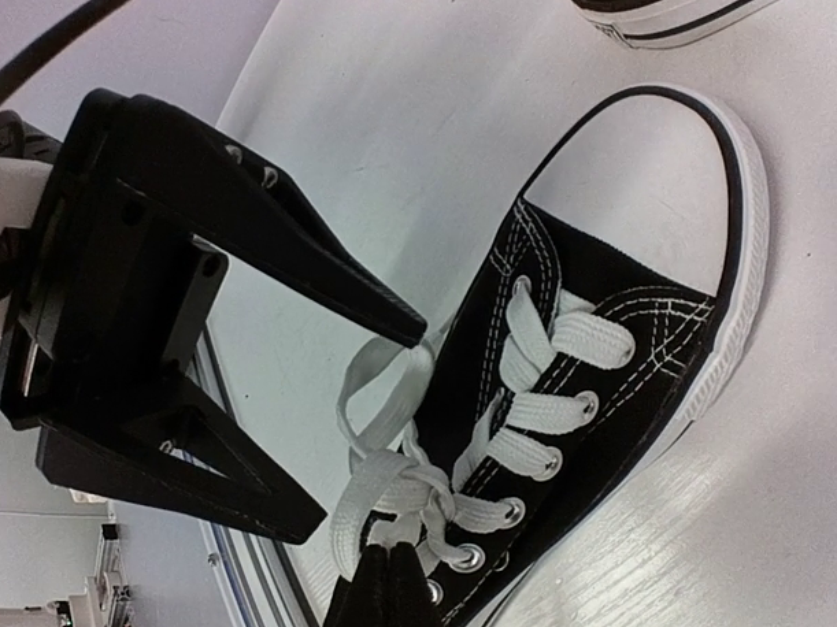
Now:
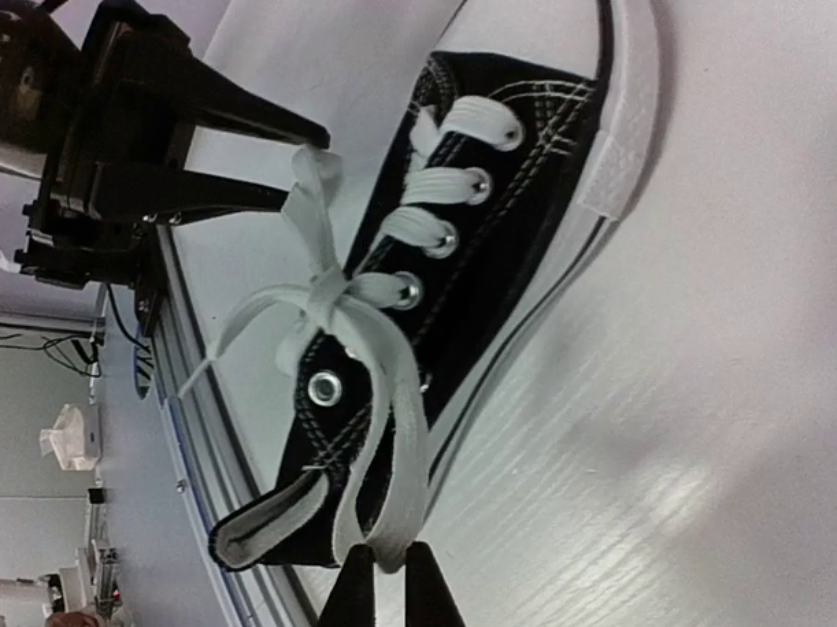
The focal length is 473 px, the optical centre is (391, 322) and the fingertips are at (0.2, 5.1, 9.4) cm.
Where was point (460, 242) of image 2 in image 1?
[563, 461]
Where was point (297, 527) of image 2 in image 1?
out of view
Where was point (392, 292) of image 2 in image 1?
[493, 514]
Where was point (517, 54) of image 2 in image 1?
[639, 257]
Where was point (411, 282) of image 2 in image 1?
[516, 505]
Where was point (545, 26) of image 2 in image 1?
[672, 227]
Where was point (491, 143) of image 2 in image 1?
[604, 368]
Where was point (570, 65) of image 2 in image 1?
[695, 281]
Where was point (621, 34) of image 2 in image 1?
[747, 241]
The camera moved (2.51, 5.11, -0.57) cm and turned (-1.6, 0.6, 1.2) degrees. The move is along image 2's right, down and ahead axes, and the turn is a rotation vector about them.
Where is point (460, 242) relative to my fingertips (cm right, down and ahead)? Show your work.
In image 1: (563, 461)
Lens distortion: noticeable, but triangulation still works here
With the camera's turn undone = (563, 461) rotated by (1.6, -0.6, -1.2) degrees = (559, 443)
Disparity in y = 443 - 242 = 201 px
Pixels from centre = 443 - 322 = 121 px
Depth = (focal length * move down - pixels from centre * move ahead) / disparity = (473 * 5.11 - 121 * (-0.57)) / 201 = (2417.03 - (-68.97)) / 201 = 2486 / 201 = 12.4 cm
Right of the camera = (x - centre x) * depth / focal length = (460 - 391) * 12.4 / 473 = 1.8 cm
Down from the camera = (y - centre y) * depth / focal length = (242 - 322) * 12.4 / 473 = -2.1 cm
Offset = (right, down, depth) - fingertips = (1.8, -2.1, 12.4) - (0.2, 5.1, 9.4) = (1.6, -7.2, 3.0) cm
Between the fingers? no
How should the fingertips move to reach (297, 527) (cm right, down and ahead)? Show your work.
In image 1: out of view, so can't triangulate
Depth ≈ 14.8 cm
Right of the camera ≈ -3.2 cm
Down from the camera ≈ 7.0 cm
Offset = (right, down, depth) - fingertips = (-3.2, 7.0, 14.8) - (0.2, 5.1, 9.4) = (-3.4, 1.9, 5.4) cm
Between the fingers? no
